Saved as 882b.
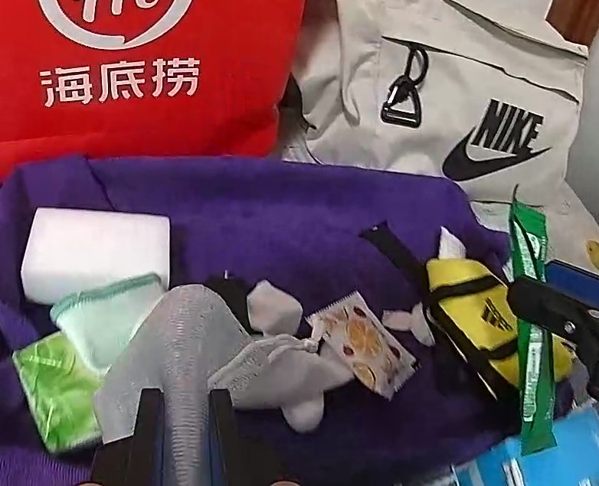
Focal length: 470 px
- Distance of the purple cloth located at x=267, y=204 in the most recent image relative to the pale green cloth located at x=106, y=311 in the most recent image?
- Roughly 16.9 cm.
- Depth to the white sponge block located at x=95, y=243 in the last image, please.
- Roughly 23.7 cm.
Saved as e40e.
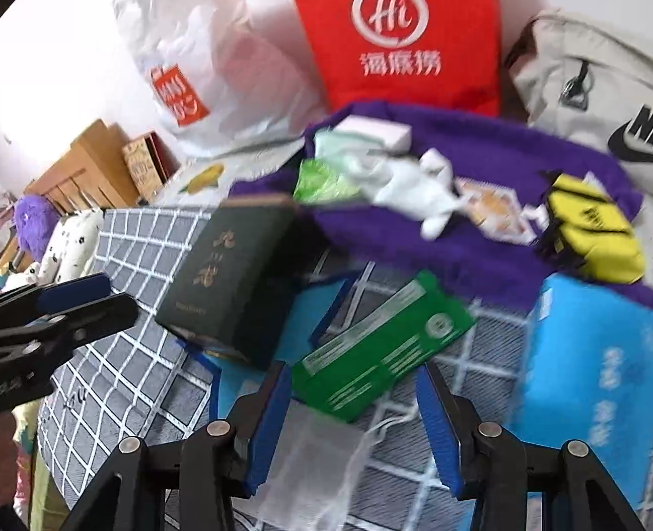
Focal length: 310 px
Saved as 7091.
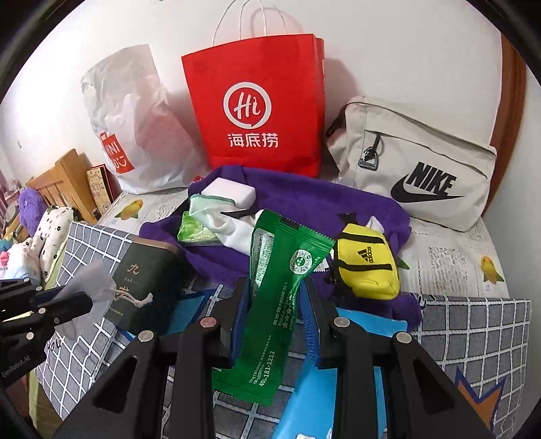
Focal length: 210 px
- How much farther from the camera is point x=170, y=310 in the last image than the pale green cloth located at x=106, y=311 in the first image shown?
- 4.0 cm.
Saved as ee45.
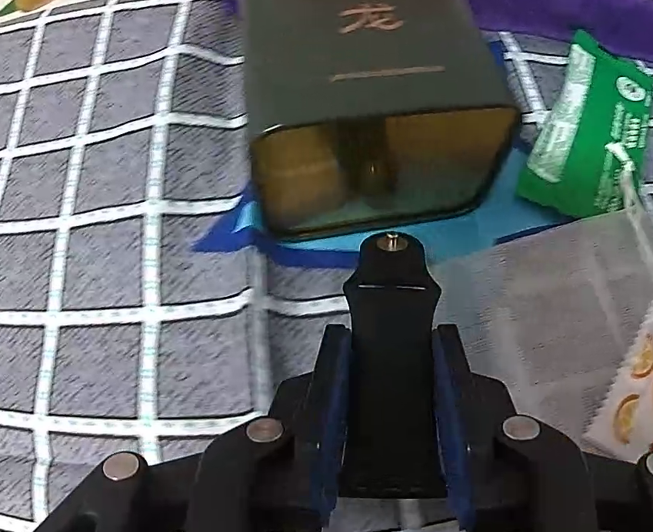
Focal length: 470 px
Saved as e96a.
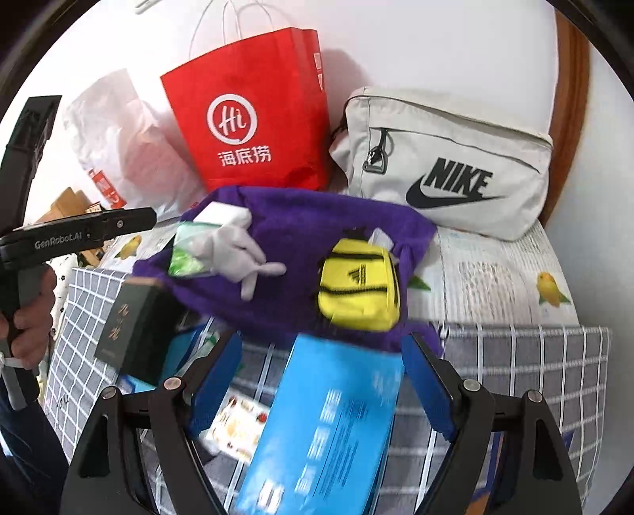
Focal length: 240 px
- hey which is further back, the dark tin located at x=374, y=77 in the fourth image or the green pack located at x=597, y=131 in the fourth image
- The green pack.
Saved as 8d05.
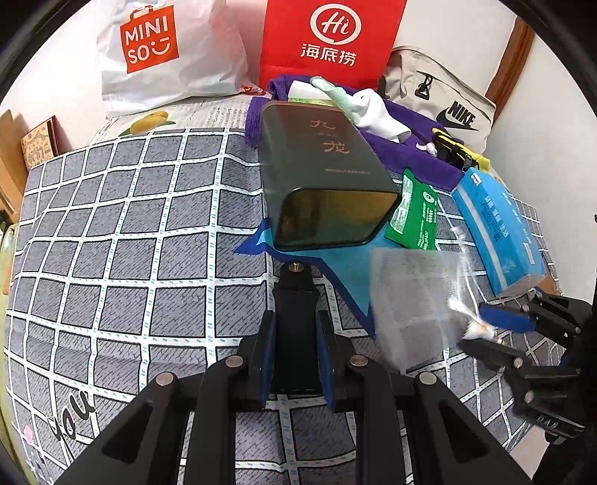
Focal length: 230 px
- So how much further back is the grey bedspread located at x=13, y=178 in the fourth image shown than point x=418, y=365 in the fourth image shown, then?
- Roughly 6.4 cm.
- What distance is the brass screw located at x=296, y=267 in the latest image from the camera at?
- Roughly 14.9 cm.
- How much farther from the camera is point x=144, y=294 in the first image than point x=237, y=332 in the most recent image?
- 7.8 cm.
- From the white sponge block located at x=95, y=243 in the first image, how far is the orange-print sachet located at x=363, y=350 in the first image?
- Roughly 15.9 cm.
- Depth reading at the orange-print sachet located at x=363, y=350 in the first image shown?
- Roughly 25.7 cm.
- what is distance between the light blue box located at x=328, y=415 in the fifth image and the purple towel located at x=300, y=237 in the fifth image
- Roughly 23.8 cm.
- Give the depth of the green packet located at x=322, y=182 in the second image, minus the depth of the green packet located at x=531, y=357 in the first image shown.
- 8.2 cm.
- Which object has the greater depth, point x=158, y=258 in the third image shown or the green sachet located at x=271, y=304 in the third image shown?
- Point x=158, y=258 in the third image shown.
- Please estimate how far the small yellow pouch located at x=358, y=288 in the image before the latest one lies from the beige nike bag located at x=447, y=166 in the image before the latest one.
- Roughly 19.9 cm.
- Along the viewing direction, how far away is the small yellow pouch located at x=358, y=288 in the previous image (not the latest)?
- Roughly 21.1 cm.
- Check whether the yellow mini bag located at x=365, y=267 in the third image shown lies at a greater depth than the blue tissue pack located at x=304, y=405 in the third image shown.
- Yes.
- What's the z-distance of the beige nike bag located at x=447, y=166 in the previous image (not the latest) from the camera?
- Roughly 25.9 cm.
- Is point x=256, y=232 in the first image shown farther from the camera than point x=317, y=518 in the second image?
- Yes.
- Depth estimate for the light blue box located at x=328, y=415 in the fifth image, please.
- Roughly 14.3 cm.
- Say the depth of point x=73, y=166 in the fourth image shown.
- Roughly 17.9 cm.
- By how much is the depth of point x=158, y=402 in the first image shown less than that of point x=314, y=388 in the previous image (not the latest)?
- 5.0 cm.
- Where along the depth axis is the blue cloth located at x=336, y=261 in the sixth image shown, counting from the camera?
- Roughly 16.7 cm.
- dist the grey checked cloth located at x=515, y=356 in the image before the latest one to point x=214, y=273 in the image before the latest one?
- Roughly 36.7 cm.
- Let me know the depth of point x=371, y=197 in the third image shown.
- Roughly 30.5 cm.
